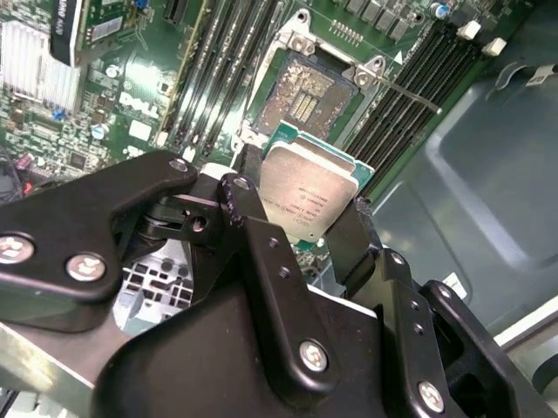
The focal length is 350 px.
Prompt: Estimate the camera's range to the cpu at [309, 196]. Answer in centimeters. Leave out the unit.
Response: 14.8

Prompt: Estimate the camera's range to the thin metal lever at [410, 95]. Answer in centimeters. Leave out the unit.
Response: 22.9

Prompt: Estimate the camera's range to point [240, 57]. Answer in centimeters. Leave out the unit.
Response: 21.4

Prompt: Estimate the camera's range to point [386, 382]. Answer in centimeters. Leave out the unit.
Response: 7.3

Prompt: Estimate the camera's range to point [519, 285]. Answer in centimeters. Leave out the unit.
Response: 14.9

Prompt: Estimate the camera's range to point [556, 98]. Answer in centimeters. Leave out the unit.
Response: 17.2

